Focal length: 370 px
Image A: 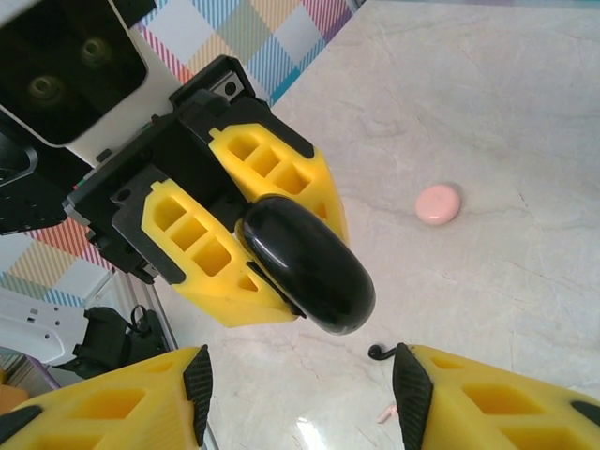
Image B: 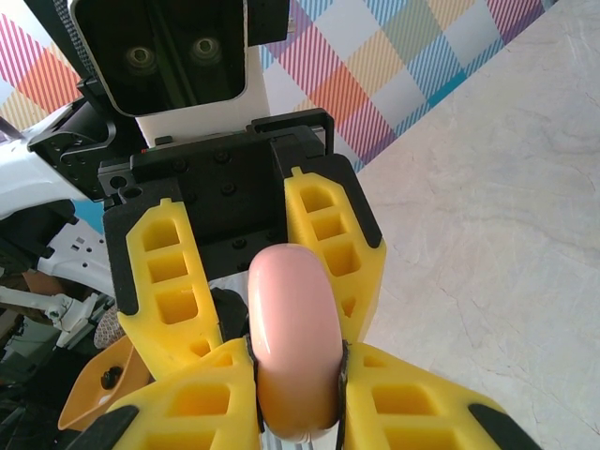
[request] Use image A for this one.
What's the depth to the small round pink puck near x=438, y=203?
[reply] 16.4in.
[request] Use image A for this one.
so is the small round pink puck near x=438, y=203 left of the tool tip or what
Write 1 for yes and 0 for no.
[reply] 0
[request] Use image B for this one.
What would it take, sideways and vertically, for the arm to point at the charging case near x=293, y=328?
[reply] That's 0.1in left and 0.8in up.
